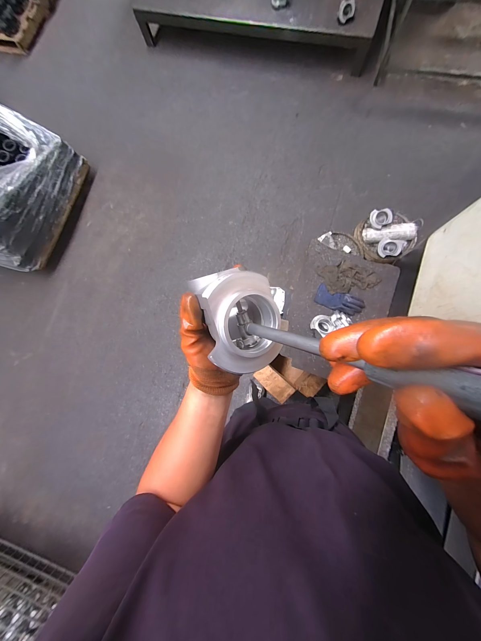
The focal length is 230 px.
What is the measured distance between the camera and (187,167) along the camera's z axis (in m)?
2.209

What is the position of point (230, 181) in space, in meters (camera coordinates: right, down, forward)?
(-0.089, -1.250, 2.086)

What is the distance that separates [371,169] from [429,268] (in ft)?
5.303

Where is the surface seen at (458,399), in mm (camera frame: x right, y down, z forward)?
(98, 35, 104)

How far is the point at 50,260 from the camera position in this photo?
6.606ft

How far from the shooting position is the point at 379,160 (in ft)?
6.786

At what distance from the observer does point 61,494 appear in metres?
1.707

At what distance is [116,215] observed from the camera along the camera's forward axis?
6.474ft

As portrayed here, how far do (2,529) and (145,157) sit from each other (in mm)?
3249

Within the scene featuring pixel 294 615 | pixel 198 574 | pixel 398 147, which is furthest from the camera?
pixel 398 147

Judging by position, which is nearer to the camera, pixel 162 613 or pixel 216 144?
pixel 162 613

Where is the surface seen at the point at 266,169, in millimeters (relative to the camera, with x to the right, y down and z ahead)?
(227, -1343, 2057)

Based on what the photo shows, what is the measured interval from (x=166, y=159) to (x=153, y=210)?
2.030ft

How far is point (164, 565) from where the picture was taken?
20.6 cm

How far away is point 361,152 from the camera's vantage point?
210.5 cm

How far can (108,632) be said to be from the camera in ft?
0.541

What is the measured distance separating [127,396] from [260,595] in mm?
1838

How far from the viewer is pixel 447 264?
0.836m

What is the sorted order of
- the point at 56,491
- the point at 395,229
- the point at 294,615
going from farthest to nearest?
the point at 56,491
the point at 395,229
the point at 294,615

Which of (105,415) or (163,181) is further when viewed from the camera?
(163,181)

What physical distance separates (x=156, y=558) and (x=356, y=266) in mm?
1296

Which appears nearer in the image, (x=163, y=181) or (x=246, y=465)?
(x=246, y=465)

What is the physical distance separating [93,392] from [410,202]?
9.701 ft
